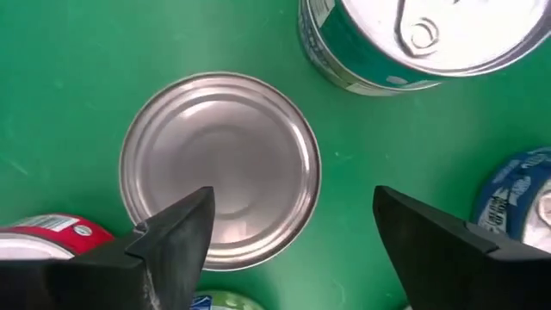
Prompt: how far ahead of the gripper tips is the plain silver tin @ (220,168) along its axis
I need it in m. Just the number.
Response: 0.029

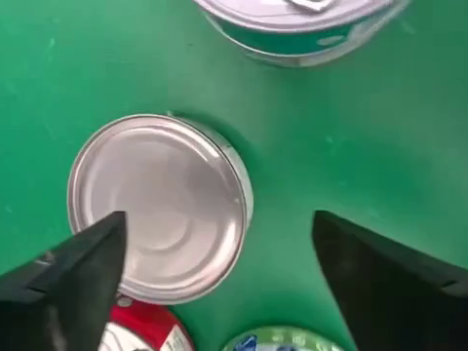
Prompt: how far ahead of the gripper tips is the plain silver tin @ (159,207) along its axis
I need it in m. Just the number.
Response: 0.029

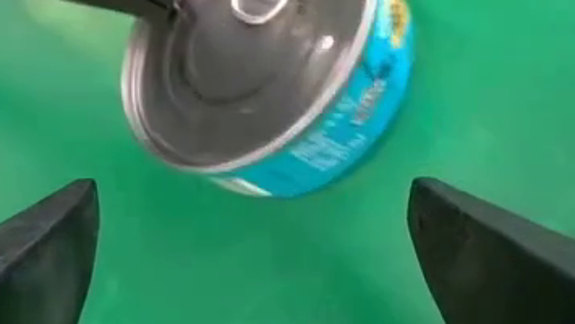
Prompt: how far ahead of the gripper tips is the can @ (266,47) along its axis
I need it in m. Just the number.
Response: 0.042

